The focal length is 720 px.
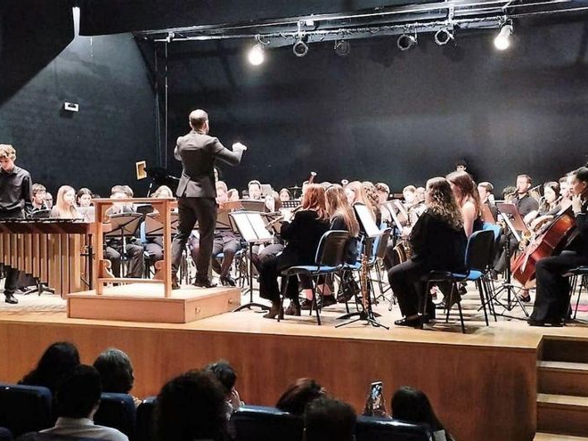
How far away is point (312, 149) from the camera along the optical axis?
1574 cm

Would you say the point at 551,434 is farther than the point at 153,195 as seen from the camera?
No

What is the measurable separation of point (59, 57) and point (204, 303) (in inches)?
325

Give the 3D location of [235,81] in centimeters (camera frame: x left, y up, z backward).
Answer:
(132, 314, -1634)

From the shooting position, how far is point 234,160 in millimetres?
6865

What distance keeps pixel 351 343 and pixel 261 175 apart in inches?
426

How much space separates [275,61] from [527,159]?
19.1ft

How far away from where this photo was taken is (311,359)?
5.66 metres

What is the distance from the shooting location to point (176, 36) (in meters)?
16.1

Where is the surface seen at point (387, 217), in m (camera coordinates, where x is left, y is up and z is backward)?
(-1.18, 0.03, -9.04)

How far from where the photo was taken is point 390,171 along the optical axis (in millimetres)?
15184

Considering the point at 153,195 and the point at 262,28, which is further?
the point at 262,28

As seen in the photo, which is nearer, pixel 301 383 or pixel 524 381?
pixel 301 383

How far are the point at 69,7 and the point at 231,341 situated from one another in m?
9.48

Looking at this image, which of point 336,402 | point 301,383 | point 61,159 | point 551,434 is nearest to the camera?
point 336,402

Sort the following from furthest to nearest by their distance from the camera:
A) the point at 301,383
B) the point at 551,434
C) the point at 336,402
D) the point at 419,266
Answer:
the point at 419,266 → the point at 551,434 → the point at 301,383 → the point at 336,402

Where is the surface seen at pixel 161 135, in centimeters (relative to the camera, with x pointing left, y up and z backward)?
(301, 193, -1647)

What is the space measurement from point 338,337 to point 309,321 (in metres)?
0.90

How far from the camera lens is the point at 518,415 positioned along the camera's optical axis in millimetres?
5028

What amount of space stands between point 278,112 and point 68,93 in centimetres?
467

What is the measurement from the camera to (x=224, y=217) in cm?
816

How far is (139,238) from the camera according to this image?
30.6 ft

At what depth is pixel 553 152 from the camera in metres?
14.0
